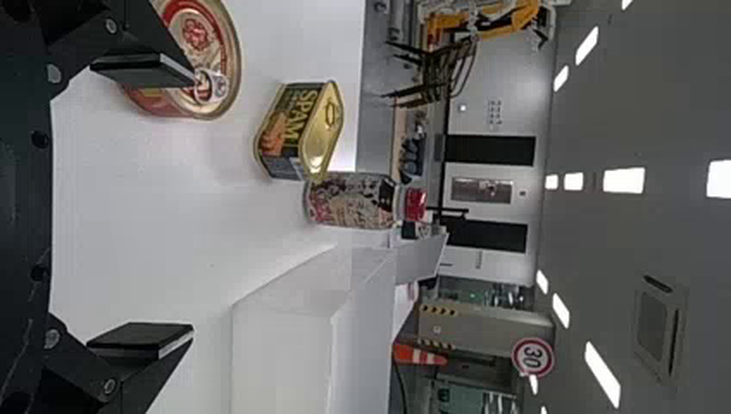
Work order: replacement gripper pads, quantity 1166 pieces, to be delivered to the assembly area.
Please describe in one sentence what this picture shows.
The picture, which is turned on its side, shows a black gripper near several food containers and a white box on a white surface, with a large indoor space in the background.
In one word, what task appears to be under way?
Grasping
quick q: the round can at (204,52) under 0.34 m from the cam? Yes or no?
yes
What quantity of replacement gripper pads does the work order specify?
The work order specifies 1166 pieces.
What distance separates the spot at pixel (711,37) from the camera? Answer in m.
3.0 m
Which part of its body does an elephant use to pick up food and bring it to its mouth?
An elephant uses its trunk to pick up food and bring it to its mouth.
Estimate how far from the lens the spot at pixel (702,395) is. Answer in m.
2.7 m
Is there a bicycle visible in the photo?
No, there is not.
